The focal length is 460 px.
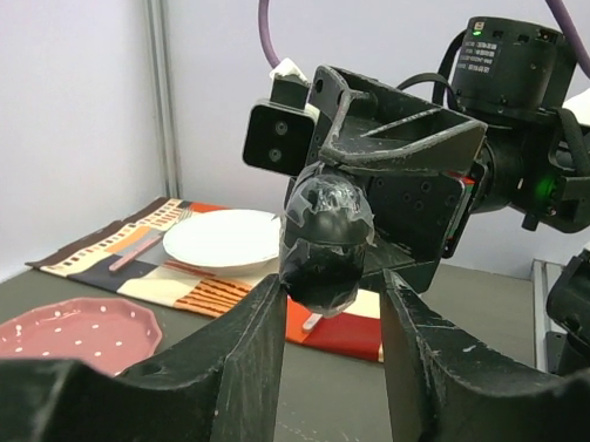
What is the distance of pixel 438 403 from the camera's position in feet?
0.210

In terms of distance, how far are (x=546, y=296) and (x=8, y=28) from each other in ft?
2.754

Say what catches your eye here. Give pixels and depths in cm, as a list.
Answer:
- charging case [323,242]: 12.0 cm

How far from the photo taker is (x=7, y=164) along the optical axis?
682 millimetres

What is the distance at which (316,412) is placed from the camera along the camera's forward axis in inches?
17.78

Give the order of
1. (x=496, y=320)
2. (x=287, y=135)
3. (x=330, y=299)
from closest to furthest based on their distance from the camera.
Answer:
(x=330, y=299), (x=287, y=135), (x=496, y=320)

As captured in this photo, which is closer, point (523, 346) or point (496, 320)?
point (523, 346)

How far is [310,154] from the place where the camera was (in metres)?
0.278

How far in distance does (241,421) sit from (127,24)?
0.887 meters

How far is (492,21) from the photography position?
255 millimetres

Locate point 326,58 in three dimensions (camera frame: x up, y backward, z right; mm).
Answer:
(274, -770, 54)

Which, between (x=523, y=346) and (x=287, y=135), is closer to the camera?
(x=287, y=135)

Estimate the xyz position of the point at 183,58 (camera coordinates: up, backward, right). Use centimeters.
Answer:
(31.0, -88.9, -21.1)

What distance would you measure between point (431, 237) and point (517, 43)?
13.0 centimetres

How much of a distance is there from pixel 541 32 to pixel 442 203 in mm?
128

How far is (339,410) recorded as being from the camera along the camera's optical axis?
0.453 metres

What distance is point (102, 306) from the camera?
591 mm

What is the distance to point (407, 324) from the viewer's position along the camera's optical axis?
0.319 ft
